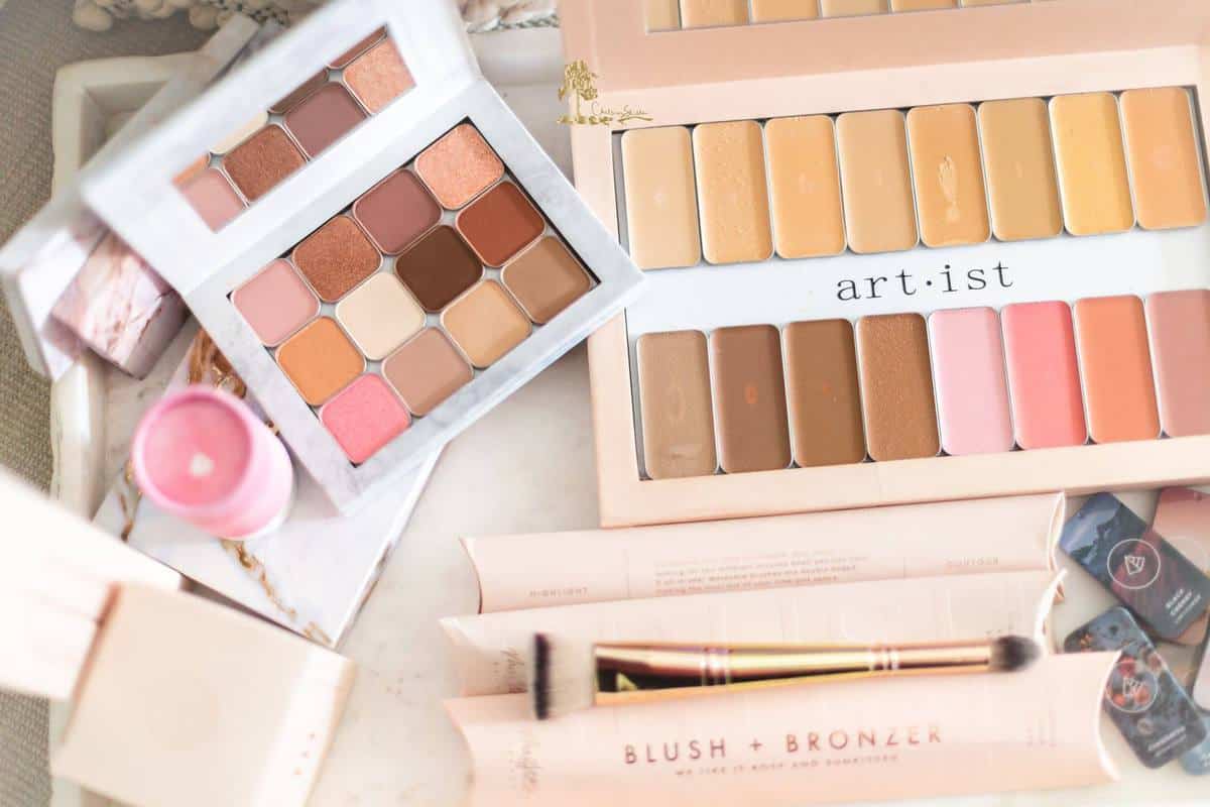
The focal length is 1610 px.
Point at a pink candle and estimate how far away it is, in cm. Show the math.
Location: (213, 463)
Opposite edges: (144, 415), (284, 515)
Size in the image = √((284 - 144)² + (515 - 415)²) = 172 px
Actual size ≈ 5.5 cm
Depth = focal length · actual size / size in the image = 1610 · 5.5 / 172 = 51.5 cm
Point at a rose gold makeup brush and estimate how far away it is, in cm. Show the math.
Location: (737, 669)
Opposite edges: (530, 680), (1039, 651)
Size in the image = √((1039 - 530)² + (680 - 651)²) = 510 px
Actual size ≈ 16.0 cm
Depth = focal length · actual size / size in the image = 1610 · 16.0 / 510 = 50.5 cm
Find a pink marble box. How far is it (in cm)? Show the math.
Location: (121, 308)
Opposite edges: (89, 255), (155, 359)
Size in the image = √((155 - 89)² + (359 - 255)²) = 123 px
Actual size ≈ 4.1 cm
Depth = focal length · actual size / size in the image = 1610 · 4.1 / 123 = 53.7 cm
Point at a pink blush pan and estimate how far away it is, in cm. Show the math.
Location: (970, 381)
Opposite edges: (961, 309), (980, 453)
Size in the image = √((980 - 961)² + (453 - 309)²) = 145 px
Actual size ≈ 5.0 cm
Depth = focal length · actual size / size in the image = 1610 · 5.0 / 145 = 55.5 cm
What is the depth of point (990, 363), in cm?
55.5
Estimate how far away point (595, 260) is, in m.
0.55
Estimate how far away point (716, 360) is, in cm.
55.6
